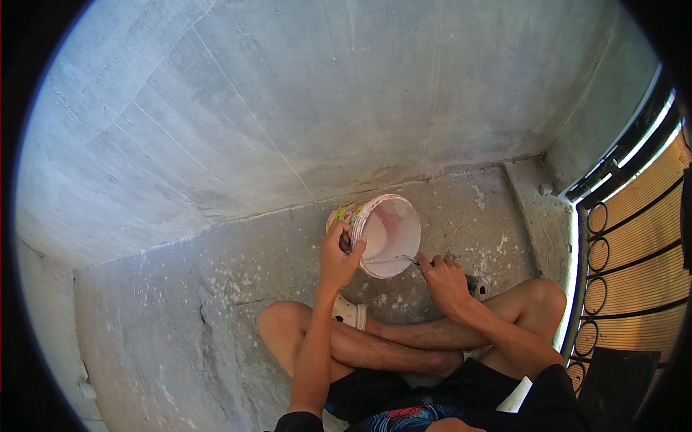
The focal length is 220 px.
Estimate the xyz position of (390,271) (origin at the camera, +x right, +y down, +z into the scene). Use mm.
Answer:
(68, 111, 458)

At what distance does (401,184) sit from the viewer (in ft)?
2.065

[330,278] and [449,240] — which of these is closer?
[330,278]

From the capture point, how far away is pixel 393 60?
27.0cm

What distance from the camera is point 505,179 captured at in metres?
0.584

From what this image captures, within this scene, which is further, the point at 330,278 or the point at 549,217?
the point at 549,217

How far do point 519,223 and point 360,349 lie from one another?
56.3 centimetres

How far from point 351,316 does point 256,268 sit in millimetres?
356

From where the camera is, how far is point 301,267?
24.64 inches

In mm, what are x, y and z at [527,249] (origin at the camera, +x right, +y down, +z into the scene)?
(505, 90, 514)

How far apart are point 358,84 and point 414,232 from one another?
0.323 m

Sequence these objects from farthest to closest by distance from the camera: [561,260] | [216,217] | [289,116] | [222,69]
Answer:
[216,217]
[561,260]
[289,116]
[222,69]

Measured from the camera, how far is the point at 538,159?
21.72 inches

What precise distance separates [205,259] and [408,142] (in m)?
0.793

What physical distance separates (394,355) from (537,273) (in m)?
0.464

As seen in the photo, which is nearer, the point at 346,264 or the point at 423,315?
the point at 346,264

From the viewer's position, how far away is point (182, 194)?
0.484 meters

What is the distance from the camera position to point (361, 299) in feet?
1.883

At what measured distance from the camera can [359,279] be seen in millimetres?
587

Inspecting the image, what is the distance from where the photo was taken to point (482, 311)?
0.322m

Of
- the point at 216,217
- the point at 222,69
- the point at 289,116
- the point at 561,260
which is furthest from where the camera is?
the point at 216,217

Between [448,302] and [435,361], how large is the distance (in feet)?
0.621

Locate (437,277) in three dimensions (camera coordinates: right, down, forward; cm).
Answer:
(14.4, 10.6, 37.4)
